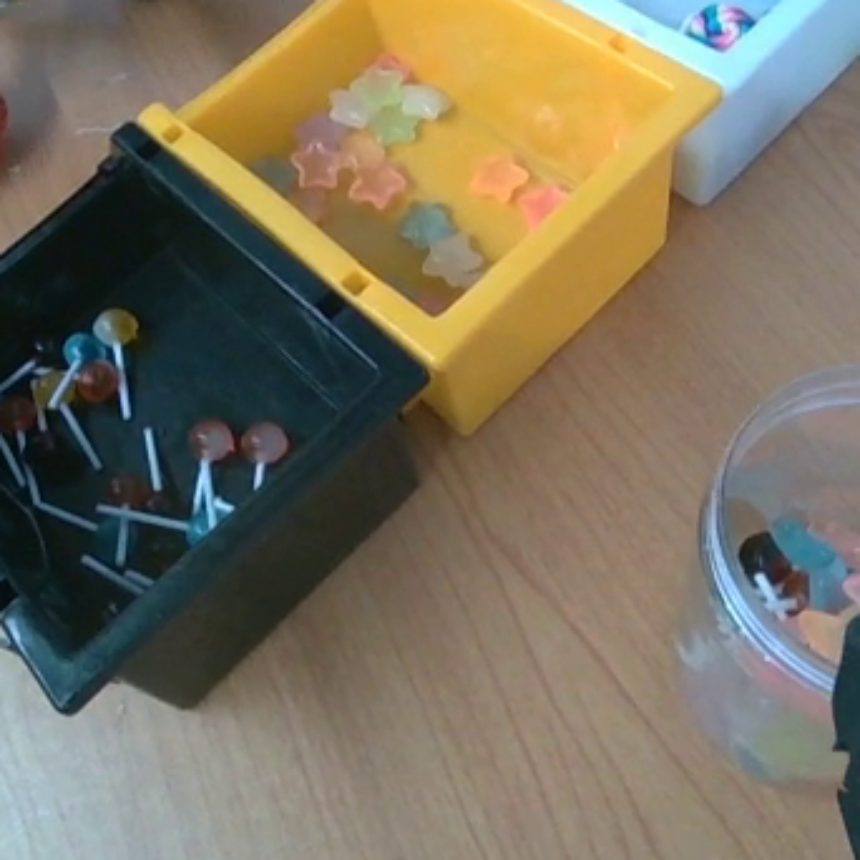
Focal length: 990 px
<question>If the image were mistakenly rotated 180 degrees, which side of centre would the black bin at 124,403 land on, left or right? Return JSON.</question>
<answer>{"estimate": "right"}</answer>
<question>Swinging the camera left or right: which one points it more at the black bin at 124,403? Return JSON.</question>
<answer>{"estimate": "left"}</answer>
